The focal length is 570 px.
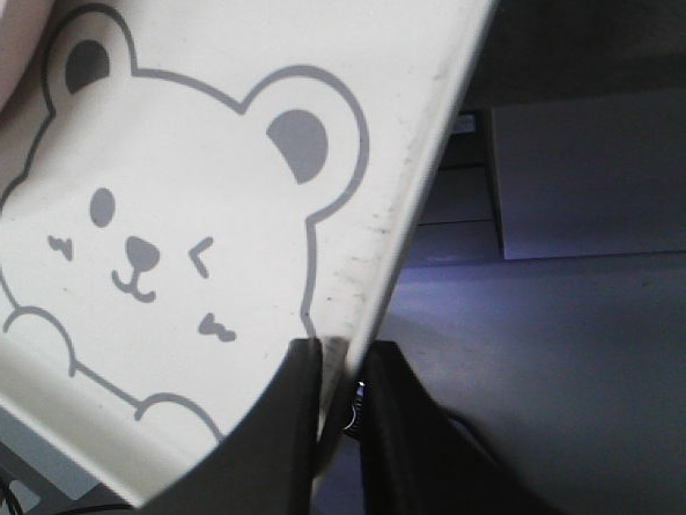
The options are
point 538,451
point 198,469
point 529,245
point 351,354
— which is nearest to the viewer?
point 198,469

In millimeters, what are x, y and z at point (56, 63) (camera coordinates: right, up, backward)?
(-75, 51, -149)

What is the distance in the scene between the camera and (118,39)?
0.141 meters

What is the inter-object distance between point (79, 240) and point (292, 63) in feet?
0.246

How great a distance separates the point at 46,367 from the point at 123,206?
52 mm

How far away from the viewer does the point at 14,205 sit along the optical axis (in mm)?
160

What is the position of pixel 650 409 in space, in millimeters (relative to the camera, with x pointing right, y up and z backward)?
(495, -244, -930)

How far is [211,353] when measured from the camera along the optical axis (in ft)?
0.447

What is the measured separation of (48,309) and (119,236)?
33 mm

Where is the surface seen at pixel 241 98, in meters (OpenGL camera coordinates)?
(-0.023, 0.036, -0.129)

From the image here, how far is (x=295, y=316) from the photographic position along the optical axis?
0.127 meters

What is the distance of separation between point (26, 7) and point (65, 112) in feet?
0.090

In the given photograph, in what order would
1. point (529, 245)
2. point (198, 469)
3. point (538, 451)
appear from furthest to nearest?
1. point (538, 451)
2. point (529, 245)
3. point (198, 469)

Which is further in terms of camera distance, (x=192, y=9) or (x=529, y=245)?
(x=529, y=245)

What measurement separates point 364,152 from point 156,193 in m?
0.055

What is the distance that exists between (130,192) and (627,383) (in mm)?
973

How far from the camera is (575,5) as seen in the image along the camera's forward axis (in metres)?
0.209

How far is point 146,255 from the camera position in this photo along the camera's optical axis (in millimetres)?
143

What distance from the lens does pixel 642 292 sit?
92.8 cm

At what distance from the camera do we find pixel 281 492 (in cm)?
6.7

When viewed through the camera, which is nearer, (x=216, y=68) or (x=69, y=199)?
(x=216, y=68)

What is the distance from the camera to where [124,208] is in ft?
0.474

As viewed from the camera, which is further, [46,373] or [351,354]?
[46,373]
